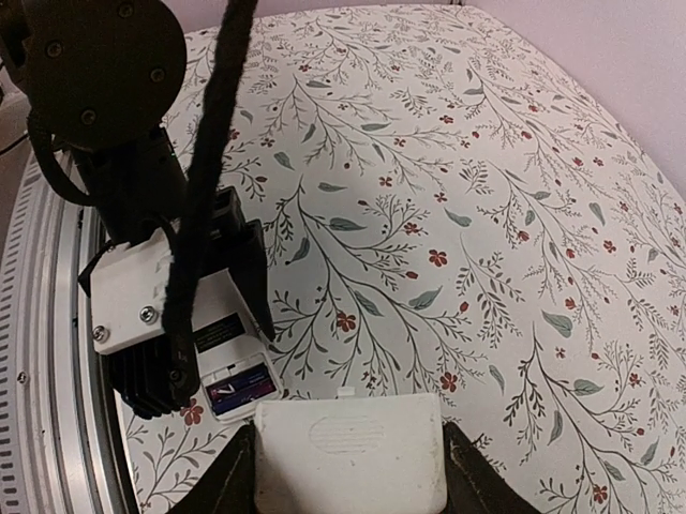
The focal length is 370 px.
3D distance between pixel (451, 123) and pixel (398, 214)	161 mm
3D distance between pixel (537, 71) and pixel (79, 485)	776 mm
3D distance between pixel (600, 139) and pixel (545, 474)	442 mm
nearer the camera, pixel (545, 474) or pixel (600, 139)	pixel (545, 474)
sensor-to-pixel (548, 307) distance	277 mm
pixel (537, 71) distance from viewpoint	502 mm
